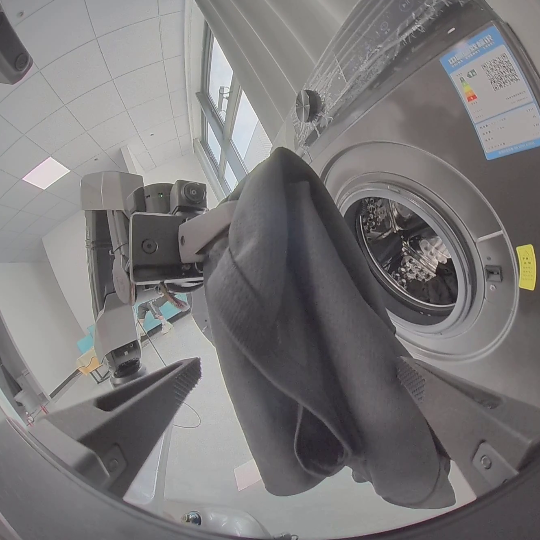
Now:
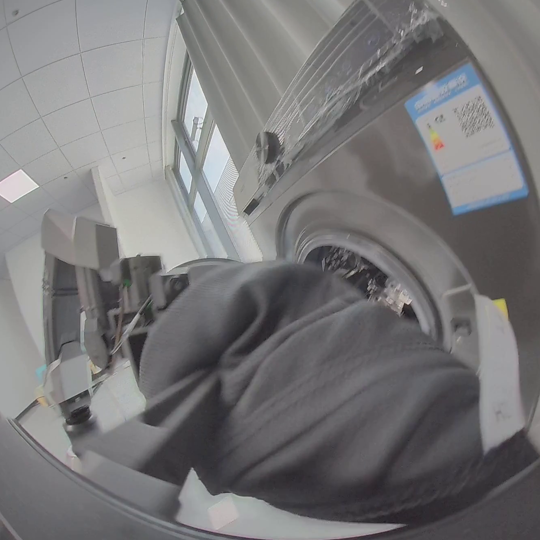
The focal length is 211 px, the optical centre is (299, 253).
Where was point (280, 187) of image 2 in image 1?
[321, 143]
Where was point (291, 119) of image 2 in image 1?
[332, 76]
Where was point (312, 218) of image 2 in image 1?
[352, 172]
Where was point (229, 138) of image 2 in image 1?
[258, 104]
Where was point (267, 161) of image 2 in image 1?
[308, 119]
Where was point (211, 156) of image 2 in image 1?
[239, 125]
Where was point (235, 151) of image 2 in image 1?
[266, 115]
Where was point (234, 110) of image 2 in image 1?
[262, 76]
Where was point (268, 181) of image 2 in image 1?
[309, 139]
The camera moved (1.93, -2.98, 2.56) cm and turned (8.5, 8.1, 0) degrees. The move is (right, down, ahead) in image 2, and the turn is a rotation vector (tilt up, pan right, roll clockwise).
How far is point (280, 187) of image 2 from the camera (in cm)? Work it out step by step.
In image 1: (321, 143)
Lens distortion: too large to triangulate
Depth ≈ 36.4 cm
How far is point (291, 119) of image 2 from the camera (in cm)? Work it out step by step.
In image 1: (332, 76)
Lens distortion: too large to triangulate
Depth ≈ 26.4 cm
